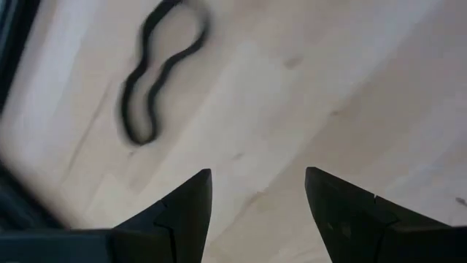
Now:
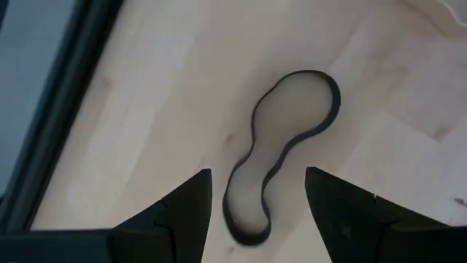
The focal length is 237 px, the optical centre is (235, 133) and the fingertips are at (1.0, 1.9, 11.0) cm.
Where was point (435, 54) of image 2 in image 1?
out of view
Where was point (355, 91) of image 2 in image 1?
[229, 21]
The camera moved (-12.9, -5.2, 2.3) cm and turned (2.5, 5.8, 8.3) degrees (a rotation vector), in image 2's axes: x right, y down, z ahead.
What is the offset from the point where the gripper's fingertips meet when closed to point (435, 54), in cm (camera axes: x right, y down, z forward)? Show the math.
In image 1: out of view, so can't triangulate
Depth ≈ 15.9 cm
Right of the camera ≈ 13.6 cm
Down from the camera ≈ -5.4 cm
From the fingertips = (right, down, depth) - fingertips = (13.6, -5.4, 15.9) - (1.0, 1.9, 11.0) = (12.6, -7.3, 4.9) cm
If I closed now, would that point be between the fingertips? no
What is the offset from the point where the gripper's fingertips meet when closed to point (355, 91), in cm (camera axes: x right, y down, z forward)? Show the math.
In image 1: (229, 21)
Lens distortion: small
Corrected for the turn = (229, 21) rotated by (-2.5, -5.8, -8.3) degrees = (190, 36)
Parallax in x = 190 - 355 = -165 px
Pixels from centre = 190 - 235 = -45 px
Depth = (focal length × move right - pixels from centre × move ahead) / parallax = (237 × (-12.9) - (-45) × 2.3) / (-165) = (-3057.3 - (-103.5)) / (-165) = -2953.8 / (-165) = 17.9 cm
Right of the camera = (x - centre x) × depth / focal length = (355 - 235) × 17.9 / 237 = 9.1 cm
Down from the camera = (y - centre y) × depth / focal length = (91 - 133) × 17.9 / 237 = -3.2 cm
From the fingertips = (right, down, depth) - fingertips = (9.1, -3.2, 17.9) - (1.0, 1.9, 11.0) = (8.1, -5.1, 6.9) cm
If I closed now, would that point be between the fingertips? no
